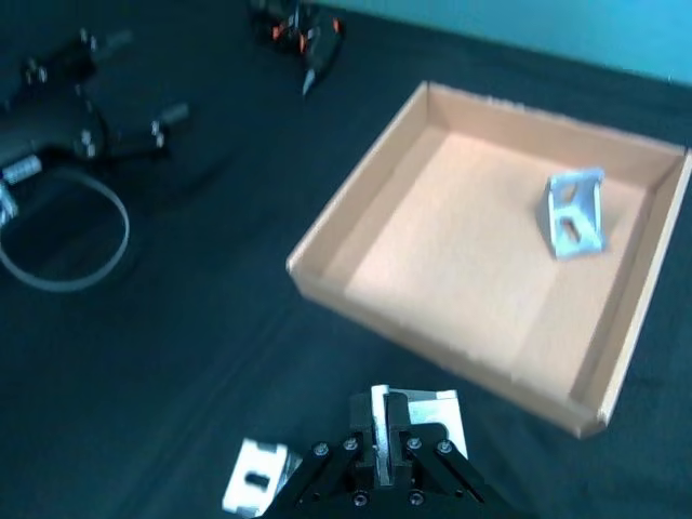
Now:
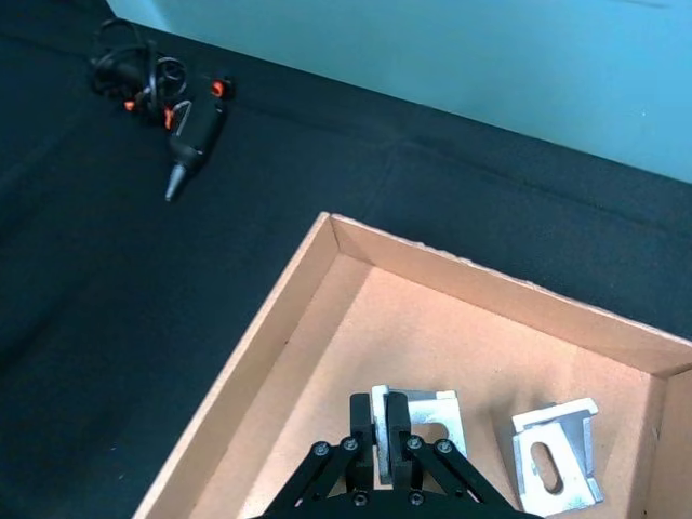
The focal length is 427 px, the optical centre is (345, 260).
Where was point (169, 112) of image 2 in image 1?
[303, 38]
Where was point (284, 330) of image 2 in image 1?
[393, 161]
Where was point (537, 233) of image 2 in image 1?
[569, 112]
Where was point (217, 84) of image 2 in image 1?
[336, 22]
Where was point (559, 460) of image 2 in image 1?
[578, 226]
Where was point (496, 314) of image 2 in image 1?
[538, 157]
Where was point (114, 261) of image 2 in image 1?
[266, 132]
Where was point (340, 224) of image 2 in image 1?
[433, 95]
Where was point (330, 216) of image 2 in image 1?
[427, 87]
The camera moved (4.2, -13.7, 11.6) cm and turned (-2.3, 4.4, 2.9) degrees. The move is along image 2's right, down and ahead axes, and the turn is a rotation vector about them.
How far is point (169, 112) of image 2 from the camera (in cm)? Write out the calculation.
Match in image 1: (303, 38)
Lens distortion: small
With the camera's turn undone = (303, 38) rotated by (2.3, -4.4, -2.9) degrees = (256, 16)
Shift in y = 16 - 112 = -96 px
Pixels from centre = 16 - 260 = -244 px
Depth = (focal length · move down - pixels from centre · move ahead) / shift = (427 · (-13.7) - (-244) · 11.6) / (-96) = (-5849.9 - (-2830.4)) / (-96) = -3019.5 / (-96) = 31.5 cm
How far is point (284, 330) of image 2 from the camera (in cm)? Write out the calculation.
Match in image 1: (393, 161)
Lens distortion: small
With the camera's turn undone = (393, 161) rotated by (2.3, -4.4, -2.9) degrees = (355, 142)
Shift in y = 142 - 330 = -188 px
Pixels from centre = 142 - 260 = -118 px
Depth = (focal length · move down - pixels from centre · move ahead) / shift = (427 · (-13.7) - (-118) · 11.6) / (-188) = (-5849.9 - (-1368.8)) / (-188) = -4481.1 / (-188) = 23.8 cm
